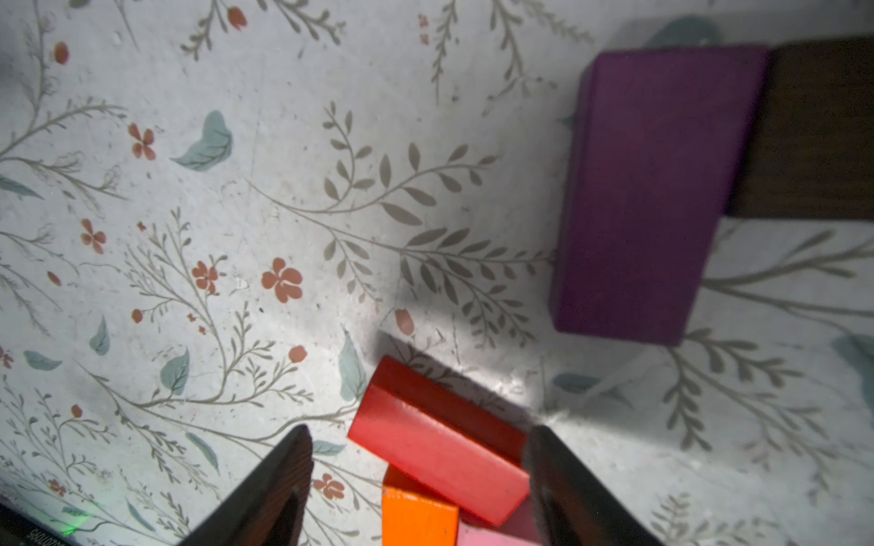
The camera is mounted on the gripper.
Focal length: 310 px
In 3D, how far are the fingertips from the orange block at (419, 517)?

4.0 cm

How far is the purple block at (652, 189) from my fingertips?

8.7 cm

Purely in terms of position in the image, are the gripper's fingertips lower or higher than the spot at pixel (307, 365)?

lower

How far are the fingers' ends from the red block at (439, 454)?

1.0 cm

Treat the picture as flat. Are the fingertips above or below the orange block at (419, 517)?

above

